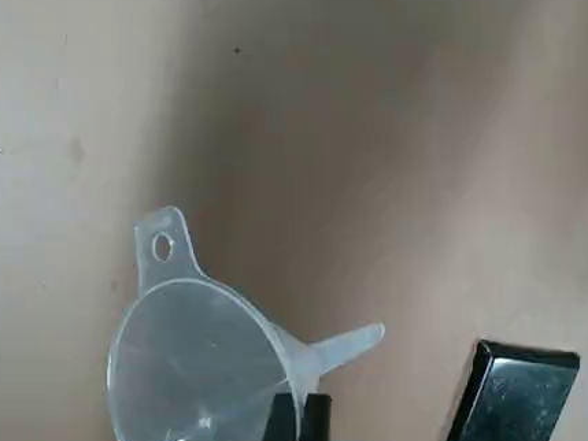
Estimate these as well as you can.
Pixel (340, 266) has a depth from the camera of 46.9 cm.
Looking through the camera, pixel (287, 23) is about 41.1 cm away.
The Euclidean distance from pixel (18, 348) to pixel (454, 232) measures 38.0 cm.
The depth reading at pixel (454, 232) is 48.8 cm.
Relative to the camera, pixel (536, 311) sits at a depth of 53.4 cm.
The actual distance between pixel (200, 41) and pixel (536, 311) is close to 41.4 cm.
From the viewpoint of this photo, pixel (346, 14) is 41.8 cm away.
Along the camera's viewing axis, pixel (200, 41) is 40.0 cm out.
